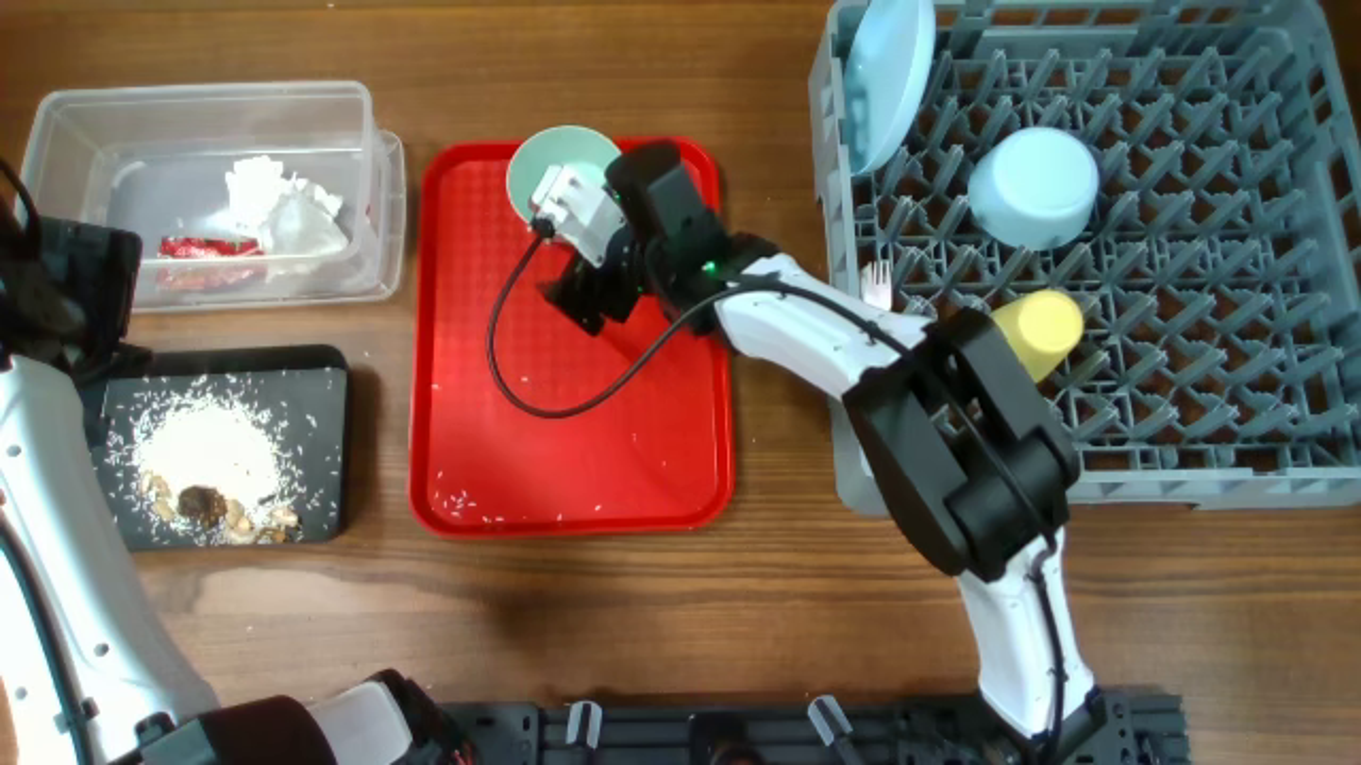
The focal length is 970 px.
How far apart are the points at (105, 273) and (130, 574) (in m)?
0.252
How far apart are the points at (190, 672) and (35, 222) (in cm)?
35.1
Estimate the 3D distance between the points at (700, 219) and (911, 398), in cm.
27.4
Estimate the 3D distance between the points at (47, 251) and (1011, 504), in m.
0.582
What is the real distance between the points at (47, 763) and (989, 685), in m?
0.556
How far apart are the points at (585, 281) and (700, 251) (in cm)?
12.7
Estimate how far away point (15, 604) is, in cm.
38.6
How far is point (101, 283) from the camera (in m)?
0.595
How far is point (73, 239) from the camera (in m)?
0.607
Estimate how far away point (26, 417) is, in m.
0.409
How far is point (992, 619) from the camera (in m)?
0.601
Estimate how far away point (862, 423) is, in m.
0.524
